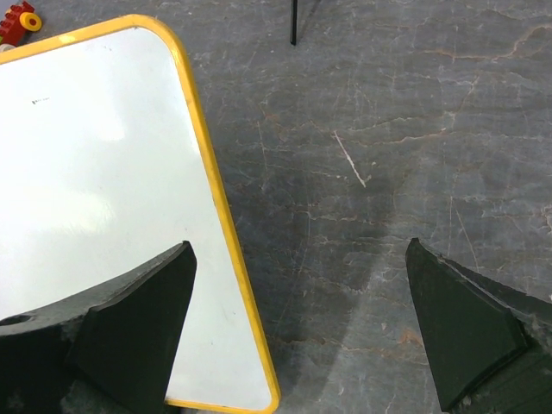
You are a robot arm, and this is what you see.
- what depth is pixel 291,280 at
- 13.2 in from the camera.
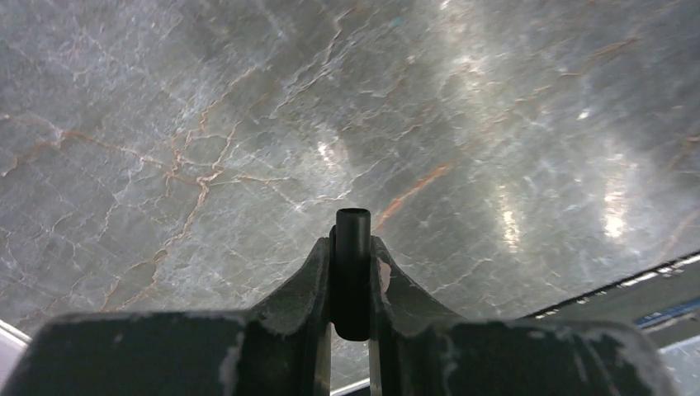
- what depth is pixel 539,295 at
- 11.0 in from the camera.
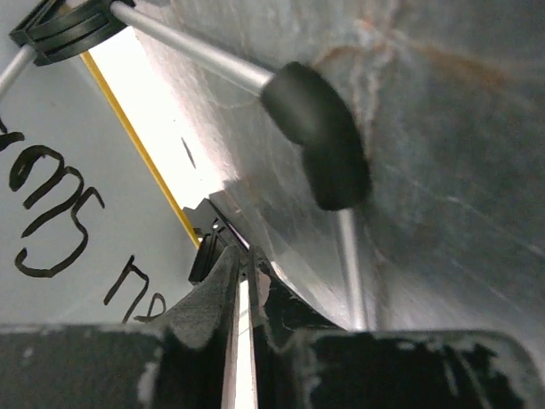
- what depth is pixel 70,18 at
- 4.7 in from the camera.
